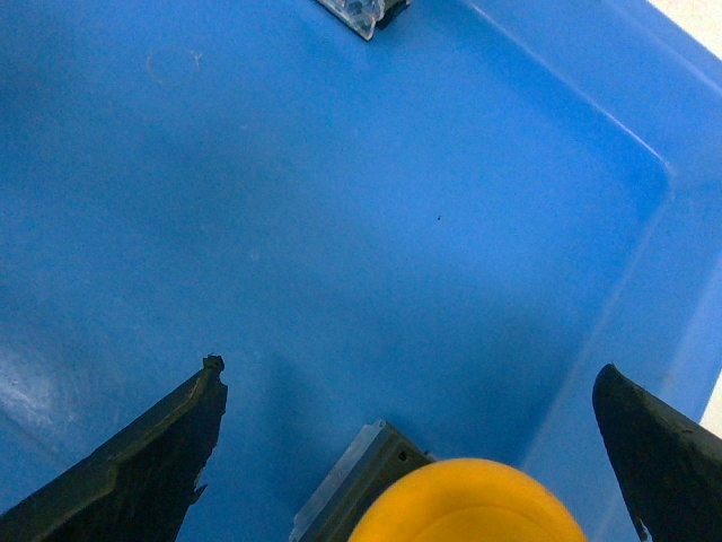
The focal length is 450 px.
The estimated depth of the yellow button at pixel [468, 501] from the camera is 6.9 cm.
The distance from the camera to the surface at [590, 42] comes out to 17.4 cm.
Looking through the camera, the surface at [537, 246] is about 16.2 cm away.
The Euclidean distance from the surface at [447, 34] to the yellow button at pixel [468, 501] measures 17.3 cm.
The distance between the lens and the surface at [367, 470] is 11.7 cm.
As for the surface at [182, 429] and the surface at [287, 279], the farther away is the surface at [287, 279].
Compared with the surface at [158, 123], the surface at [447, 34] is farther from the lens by 3.5 cm.
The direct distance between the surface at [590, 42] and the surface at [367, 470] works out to 17.6 cm.
